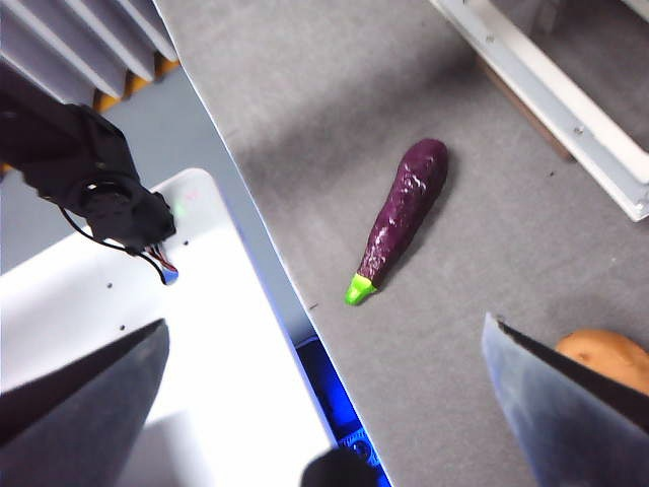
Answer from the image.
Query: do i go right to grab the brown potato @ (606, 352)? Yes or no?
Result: Yes.
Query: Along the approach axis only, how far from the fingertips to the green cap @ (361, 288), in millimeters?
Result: 243 millimeters.
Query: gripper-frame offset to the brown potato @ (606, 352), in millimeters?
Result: Right 187 millimeters, down 111 millimeters, forward 148 millimeters.
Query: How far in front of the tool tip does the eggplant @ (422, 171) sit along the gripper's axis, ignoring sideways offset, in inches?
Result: 11.1 inches.
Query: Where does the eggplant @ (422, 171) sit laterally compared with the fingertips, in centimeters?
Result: Right 8.0 centimeters.
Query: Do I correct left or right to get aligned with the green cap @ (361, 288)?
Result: Right.
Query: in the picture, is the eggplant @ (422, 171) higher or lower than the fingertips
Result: Higher.
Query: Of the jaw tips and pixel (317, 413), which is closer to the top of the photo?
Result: The jaw tips.
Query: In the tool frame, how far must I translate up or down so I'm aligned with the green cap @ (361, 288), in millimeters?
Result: Down 111 millimeters.
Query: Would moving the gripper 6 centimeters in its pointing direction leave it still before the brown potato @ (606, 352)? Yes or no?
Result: Yes.
